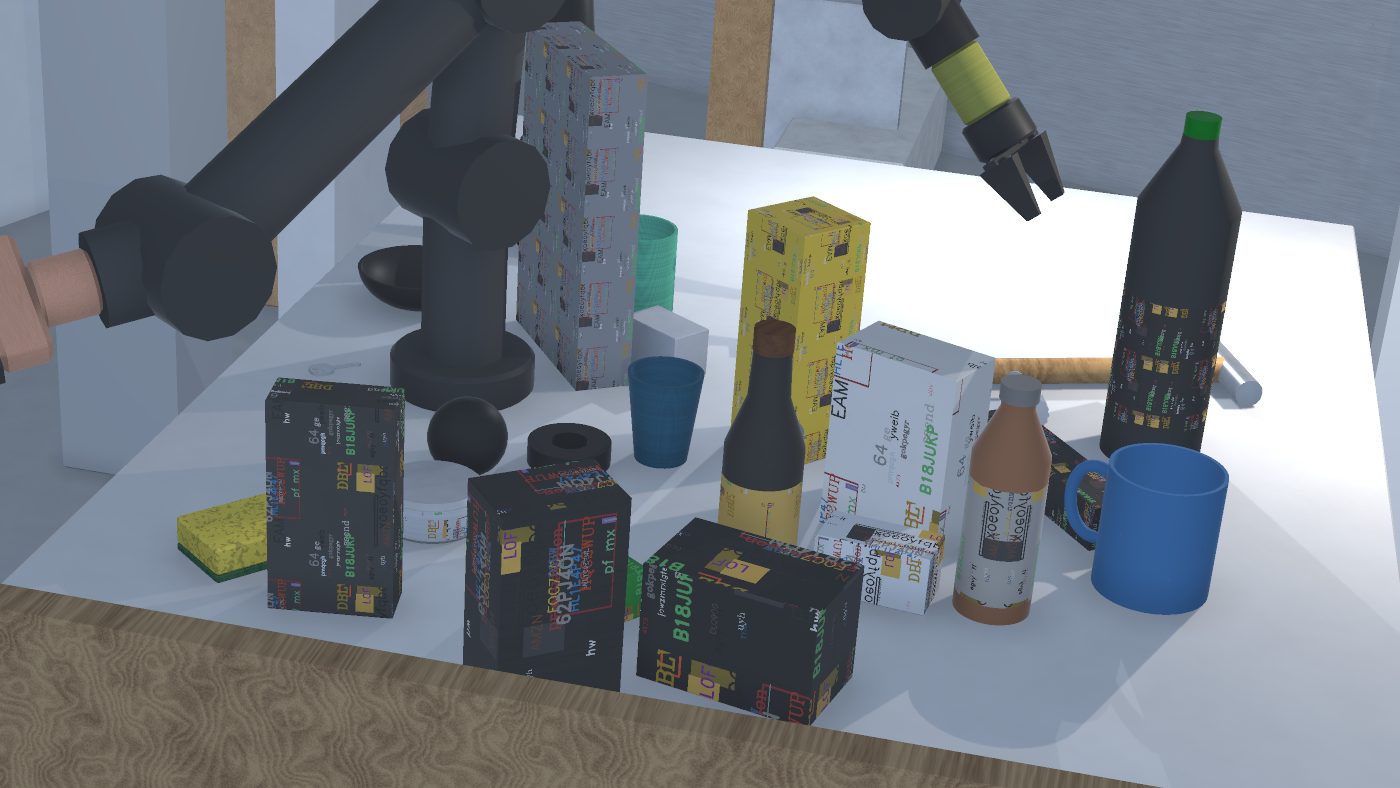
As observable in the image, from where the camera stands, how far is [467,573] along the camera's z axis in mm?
1539

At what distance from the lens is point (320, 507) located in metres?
1.64

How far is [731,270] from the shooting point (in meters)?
2.36

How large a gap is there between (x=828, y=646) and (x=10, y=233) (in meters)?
3.22

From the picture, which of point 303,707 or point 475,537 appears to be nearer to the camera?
point 303,707

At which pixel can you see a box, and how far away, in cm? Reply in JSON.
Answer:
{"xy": [804, 291], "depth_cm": 187.3}

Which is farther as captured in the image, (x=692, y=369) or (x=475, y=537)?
(x=692, y=369)

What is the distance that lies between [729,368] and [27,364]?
0.69 metres

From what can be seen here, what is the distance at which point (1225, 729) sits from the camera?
1609 millimetres

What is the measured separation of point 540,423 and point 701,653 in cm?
45.5

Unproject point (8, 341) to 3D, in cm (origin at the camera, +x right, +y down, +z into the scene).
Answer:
(-50.4, -3.8, 165.8)

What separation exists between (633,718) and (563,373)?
114.8 centimetres

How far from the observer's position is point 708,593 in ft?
5.14

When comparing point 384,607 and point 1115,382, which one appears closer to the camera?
point 384,607

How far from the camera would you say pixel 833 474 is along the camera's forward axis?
183.2cm

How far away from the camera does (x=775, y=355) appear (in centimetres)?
161.7

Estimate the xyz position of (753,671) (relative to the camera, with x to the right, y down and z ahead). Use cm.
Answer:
(3.7, 19.2, 157.4)

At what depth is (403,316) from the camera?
2.19 meters
